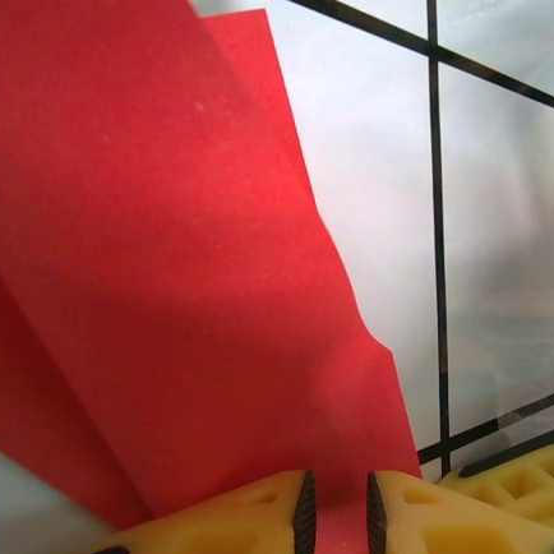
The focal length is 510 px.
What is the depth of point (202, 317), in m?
0.082
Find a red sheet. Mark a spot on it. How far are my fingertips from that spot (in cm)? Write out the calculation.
Where the fingertips would meet: at (340, 493), depth: about 9.4 cm
Red sheet: at (121, 169), depth: about 7.2 cm
Ahead = object depth - fingertip depth = 7.2 - 9.4 = -2.2 cm
Right of the fingertips: about -3.2 cm
Down from the fingertips: about -5.4 cm
Straight-line distance = sqrt(ahead^2 + right^2 + down^2) = sqrt((-2.2)^2 + (-3.2)^2 + (-5.4)^2) = 6.7 cm
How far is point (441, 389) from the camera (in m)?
0.129
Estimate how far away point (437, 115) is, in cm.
12.6
